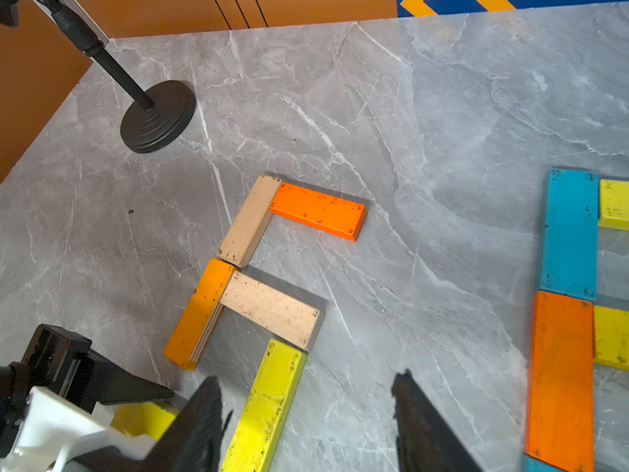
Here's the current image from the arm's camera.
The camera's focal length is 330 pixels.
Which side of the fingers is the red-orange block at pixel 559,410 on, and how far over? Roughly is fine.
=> right by 14 cm
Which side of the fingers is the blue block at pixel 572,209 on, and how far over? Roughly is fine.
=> right by 18 cm
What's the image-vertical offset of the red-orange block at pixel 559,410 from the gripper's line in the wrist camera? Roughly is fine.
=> down by 9 cm
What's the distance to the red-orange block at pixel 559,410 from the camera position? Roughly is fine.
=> 18 cm
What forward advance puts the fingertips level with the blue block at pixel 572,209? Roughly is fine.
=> 14 cm
